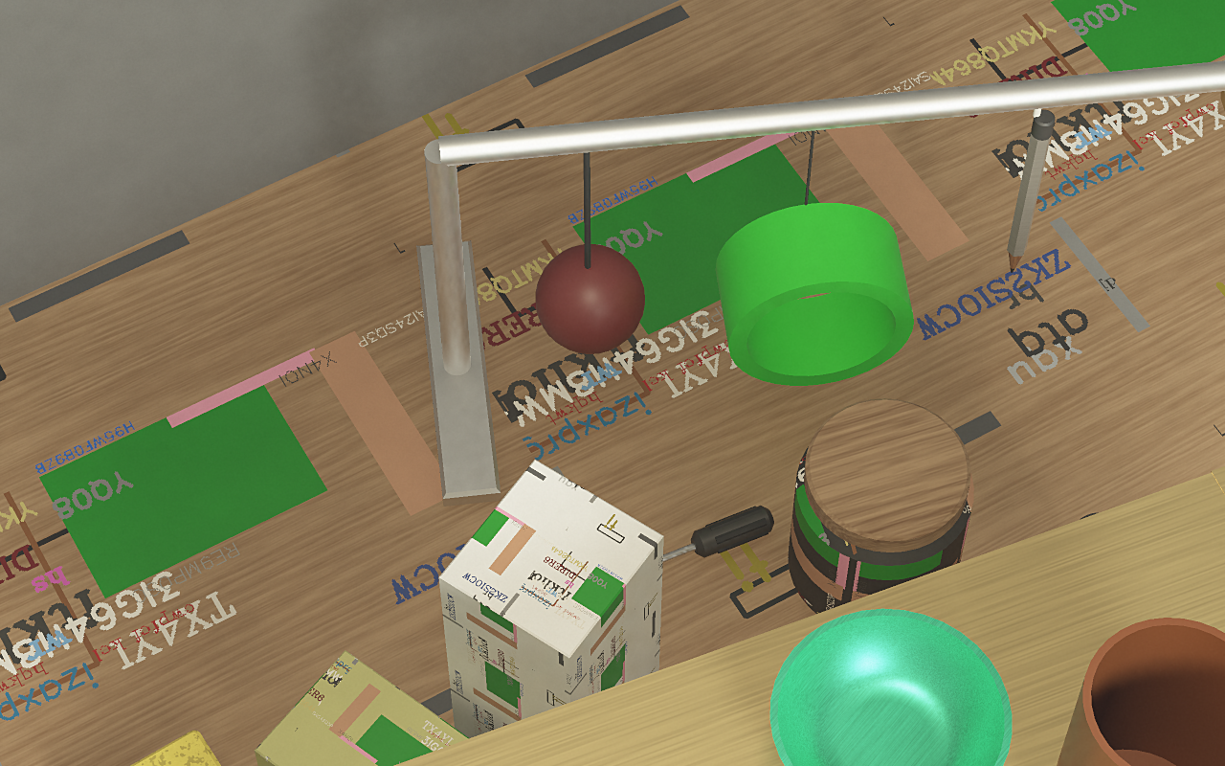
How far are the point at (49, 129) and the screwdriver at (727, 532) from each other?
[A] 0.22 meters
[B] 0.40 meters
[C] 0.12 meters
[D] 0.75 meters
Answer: [B] 0.40 meters
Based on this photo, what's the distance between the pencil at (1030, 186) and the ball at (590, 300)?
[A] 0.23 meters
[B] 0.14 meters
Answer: [A] 0.23 meters
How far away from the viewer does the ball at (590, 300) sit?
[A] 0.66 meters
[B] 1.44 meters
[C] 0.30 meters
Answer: [B] 1.44 meters
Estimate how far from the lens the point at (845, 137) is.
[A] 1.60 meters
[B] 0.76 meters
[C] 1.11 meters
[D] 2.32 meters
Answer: [A] 1.60 meters
